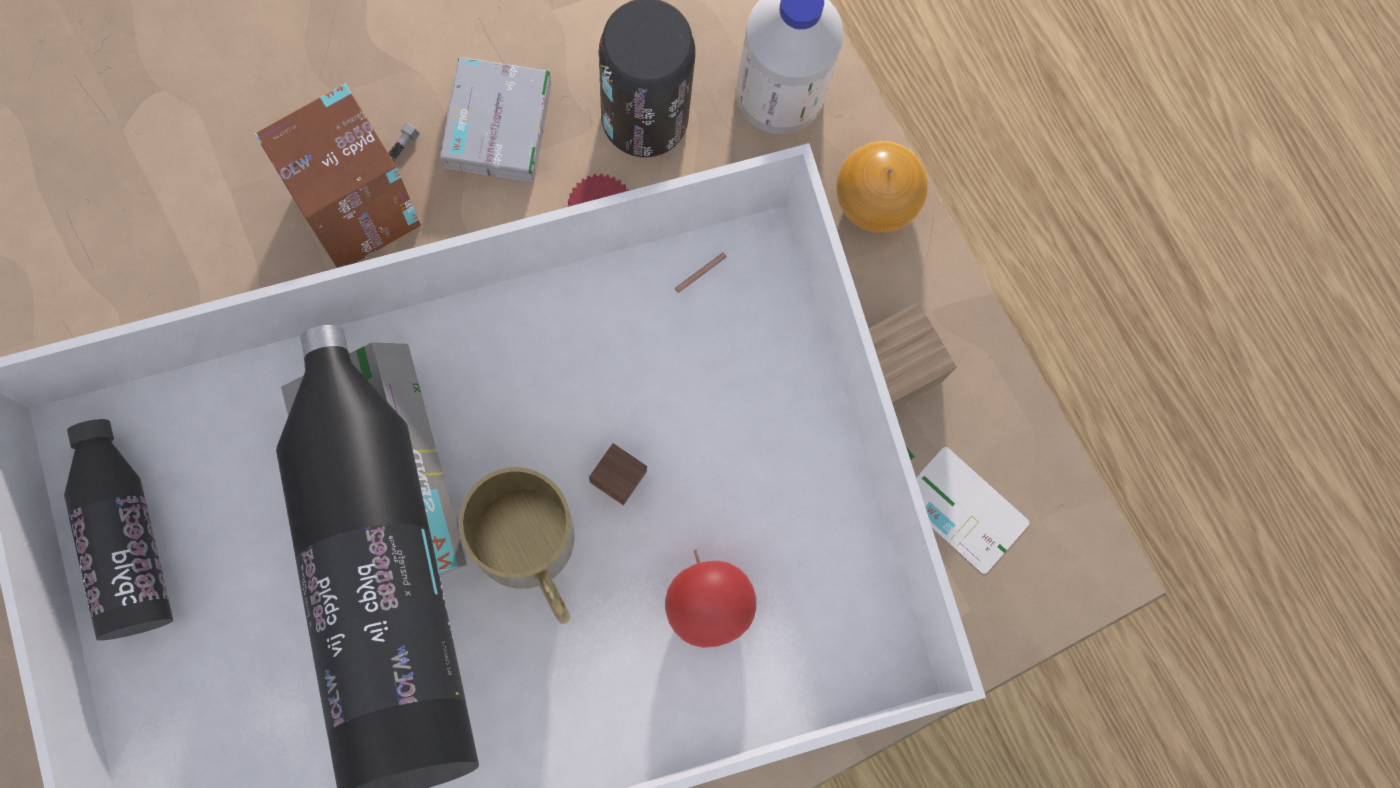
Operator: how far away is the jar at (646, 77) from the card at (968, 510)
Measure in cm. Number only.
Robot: 40
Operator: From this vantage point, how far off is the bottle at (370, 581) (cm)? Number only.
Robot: 102
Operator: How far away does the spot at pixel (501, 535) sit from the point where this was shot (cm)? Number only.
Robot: 120
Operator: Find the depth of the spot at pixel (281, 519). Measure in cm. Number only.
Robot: 120
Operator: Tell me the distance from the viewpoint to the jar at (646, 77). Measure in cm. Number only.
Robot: 112
